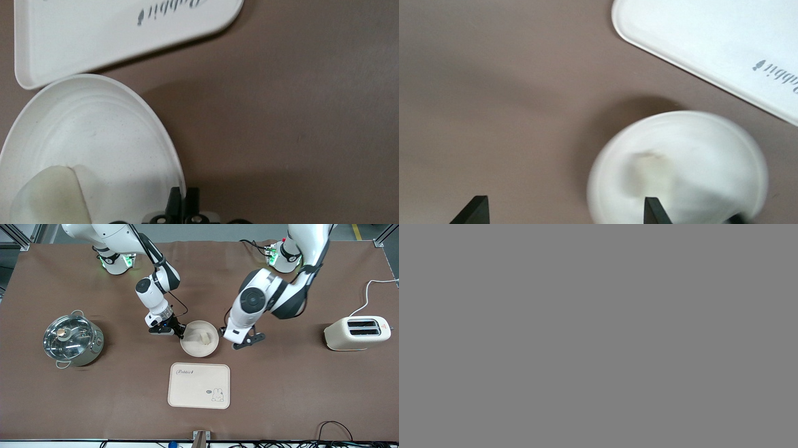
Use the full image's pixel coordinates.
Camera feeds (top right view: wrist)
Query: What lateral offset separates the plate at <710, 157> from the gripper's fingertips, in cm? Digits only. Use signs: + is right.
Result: 18.5
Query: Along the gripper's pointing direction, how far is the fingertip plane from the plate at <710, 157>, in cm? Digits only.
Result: 19.5
